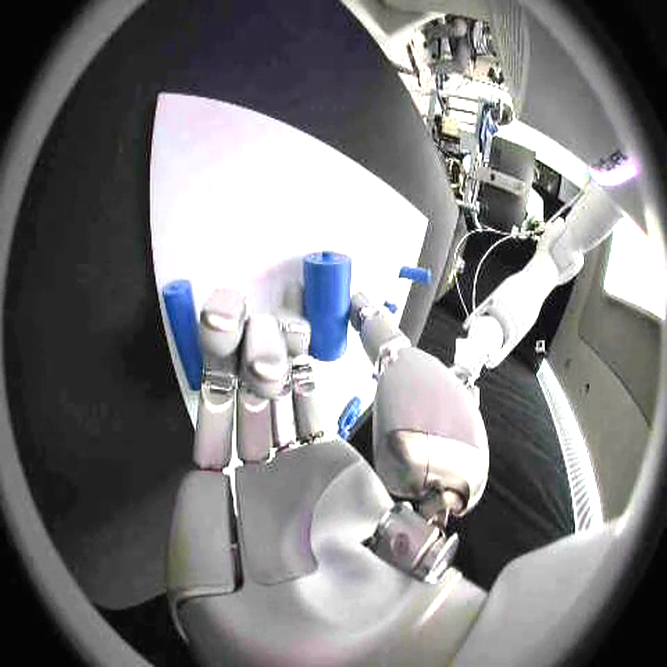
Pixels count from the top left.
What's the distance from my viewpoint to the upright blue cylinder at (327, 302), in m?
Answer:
roughly 0.129 metres
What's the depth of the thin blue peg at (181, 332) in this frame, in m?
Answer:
roughly 0.076 metres
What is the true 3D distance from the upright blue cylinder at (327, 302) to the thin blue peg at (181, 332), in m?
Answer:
roughly 0.091 metres
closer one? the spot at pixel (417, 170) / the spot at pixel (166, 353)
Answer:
the spot at pixel (166, 353)
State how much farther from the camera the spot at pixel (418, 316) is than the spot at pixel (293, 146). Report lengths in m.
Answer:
roughly 0.441 metres
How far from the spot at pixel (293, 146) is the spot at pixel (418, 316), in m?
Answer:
roughly 0.535 metres
